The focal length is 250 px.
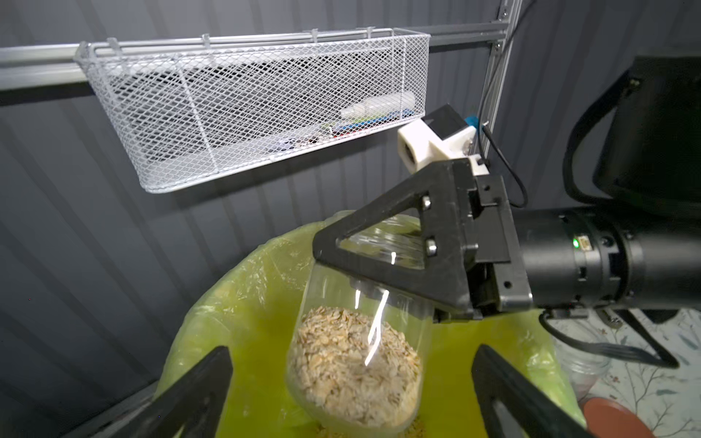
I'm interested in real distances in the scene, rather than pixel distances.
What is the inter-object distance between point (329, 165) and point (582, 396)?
0.548 m

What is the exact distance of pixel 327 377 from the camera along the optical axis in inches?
4.72

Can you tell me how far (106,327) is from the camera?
1.237 feet

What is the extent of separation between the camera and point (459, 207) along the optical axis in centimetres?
12.0

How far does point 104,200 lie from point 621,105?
48.2cm

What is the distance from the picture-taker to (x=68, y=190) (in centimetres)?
29.3

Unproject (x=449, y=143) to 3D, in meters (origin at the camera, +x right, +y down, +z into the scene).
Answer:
(0.069, -0.049, 0.171)

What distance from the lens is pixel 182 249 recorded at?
0.396m

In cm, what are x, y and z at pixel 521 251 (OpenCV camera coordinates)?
(8.6, 1.5, 12.3)

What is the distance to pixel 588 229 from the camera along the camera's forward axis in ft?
0.407

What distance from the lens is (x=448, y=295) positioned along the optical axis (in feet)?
0.340

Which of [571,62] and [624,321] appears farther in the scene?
[571,62]

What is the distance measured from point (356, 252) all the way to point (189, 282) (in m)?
0.416

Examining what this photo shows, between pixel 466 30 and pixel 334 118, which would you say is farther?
pixel 466 30

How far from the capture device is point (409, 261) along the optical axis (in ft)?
0.395

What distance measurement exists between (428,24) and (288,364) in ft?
1.913

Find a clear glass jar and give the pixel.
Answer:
(359, 333)
